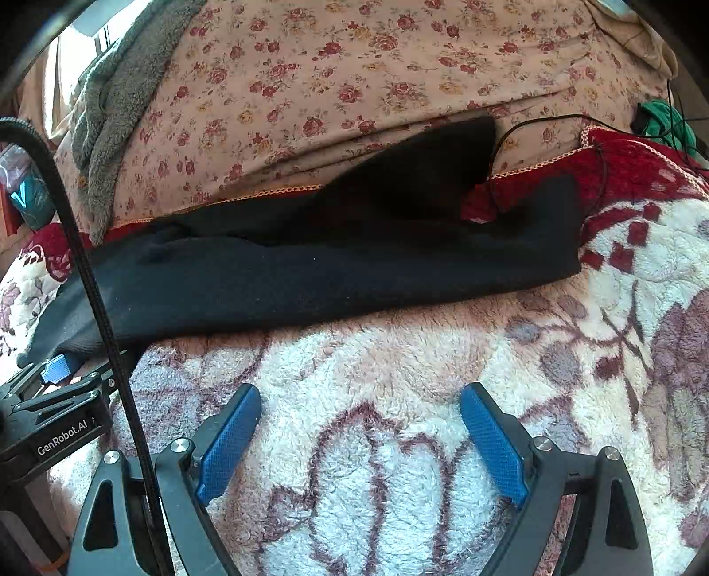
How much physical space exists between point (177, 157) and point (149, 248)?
20.4 centimetres

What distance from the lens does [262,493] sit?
83 mm

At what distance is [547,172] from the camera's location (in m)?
0.220

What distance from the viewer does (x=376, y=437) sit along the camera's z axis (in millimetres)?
99

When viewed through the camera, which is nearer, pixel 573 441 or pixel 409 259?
pixel 573 441

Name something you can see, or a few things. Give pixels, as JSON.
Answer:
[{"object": "thin black cord", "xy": [530, 121]}, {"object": "black cable", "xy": [85, 268]}]

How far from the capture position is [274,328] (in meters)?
0.138

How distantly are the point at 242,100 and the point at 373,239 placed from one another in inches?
12.49

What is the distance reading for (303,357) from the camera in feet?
0.410

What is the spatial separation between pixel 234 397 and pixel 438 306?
0.355 ft

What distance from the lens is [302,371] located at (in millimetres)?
120

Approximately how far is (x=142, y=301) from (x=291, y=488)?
16.6cm

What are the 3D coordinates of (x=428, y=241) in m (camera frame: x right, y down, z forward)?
(0.044, -0.045, 0.159)

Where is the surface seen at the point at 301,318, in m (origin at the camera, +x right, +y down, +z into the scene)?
(-0.028, 0.002, 0.137)

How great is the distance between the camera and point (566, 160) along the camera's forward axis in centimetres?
20.4

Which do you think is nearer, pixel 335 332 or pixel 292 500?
pixel 292 500

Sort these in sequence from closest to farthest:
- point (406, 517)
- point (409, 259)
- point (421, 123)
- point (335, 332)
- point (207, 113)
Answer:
point (406, 517) < point (335, 332) < point (409, 259) < point (421, 123) < point (207, 113)

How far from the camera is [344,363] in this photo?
12.1 cm
